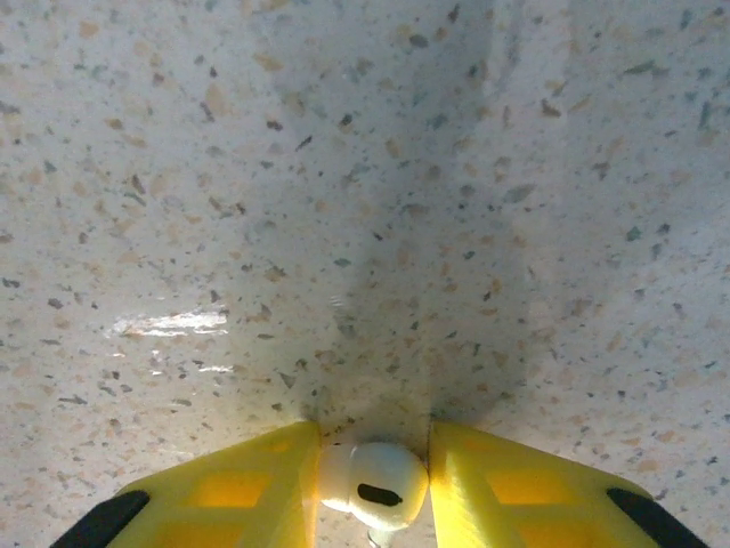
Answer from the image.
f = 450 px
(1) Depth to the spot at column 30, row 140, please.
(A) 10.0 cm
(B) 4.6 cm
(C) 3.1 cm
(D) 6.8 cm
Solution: D
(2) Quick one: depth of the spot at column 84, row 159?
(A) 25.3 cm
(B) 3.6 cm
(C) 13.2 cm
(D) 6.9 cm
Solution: D
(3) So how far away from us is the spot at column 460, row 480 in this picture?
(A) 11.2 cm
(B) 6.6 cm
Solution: B
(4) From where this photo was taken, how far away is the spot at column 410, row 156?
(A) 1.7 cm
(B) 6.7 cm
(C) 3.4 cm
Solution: B
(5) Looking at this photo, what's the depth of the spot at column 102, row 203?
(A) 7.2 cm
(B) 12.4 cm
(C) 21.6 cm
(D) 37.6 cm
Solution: A
